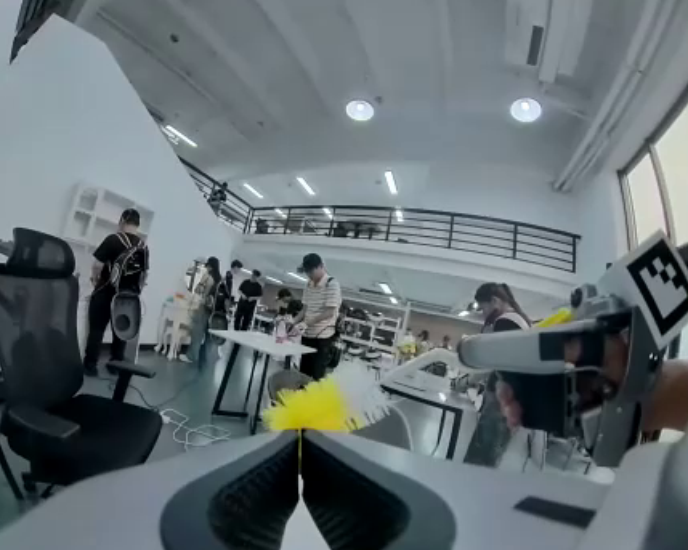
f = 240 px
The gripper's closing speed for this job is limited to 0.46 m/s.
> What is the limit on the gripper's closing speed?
0.46 m/s
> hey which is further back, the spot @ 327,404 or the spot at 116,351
spot at 116,351
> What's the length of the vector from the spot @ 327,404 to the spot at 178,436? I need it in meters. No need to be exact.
1.7
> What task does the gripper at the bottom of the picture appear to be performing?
Holding a bristled, brush-like object
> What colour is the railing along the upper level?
Black
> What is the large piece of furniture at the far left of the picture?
An office chair
